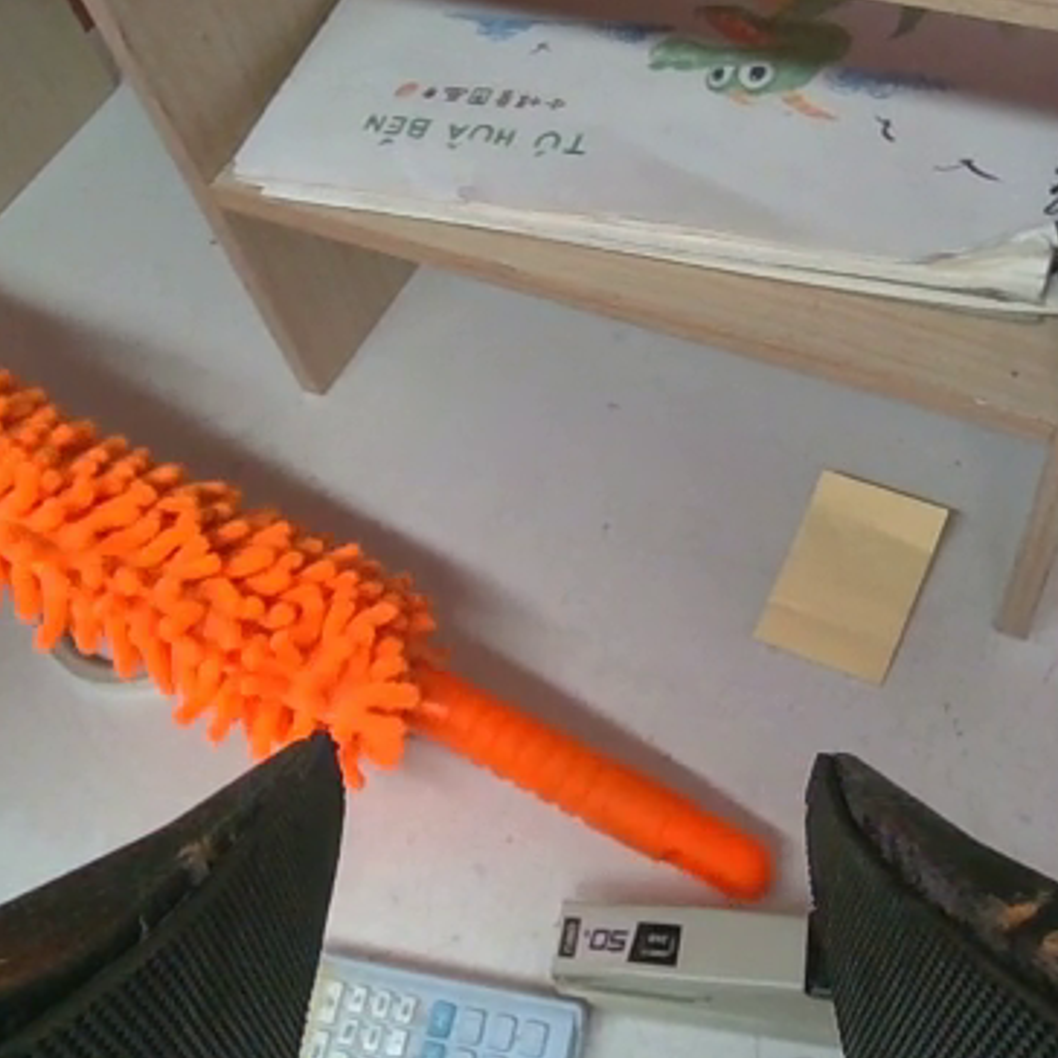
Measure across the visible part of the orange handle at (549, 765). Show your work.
Real size ~ 12.9 cm
Edge pixels: (423, 699), (768, 880)
Size in the image = sqrt((768 - 423)**2 + (880 - 699)**2) = 390 px
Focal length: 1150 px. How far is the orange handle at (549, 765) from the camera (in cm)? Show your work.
Distance = focal length * real size / size in the image = 1150 * 12.9 / 390 = 38.0 cm
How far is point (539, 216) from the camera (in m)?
0.371
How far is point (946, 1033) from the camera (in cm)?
9.2
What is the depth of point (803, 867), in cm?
39.7
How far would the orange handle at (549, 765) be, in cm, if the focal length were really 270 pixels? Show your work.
Distance = focal length * real size / size in the image = 270 * 12.9 / 390 = 8.9 cm
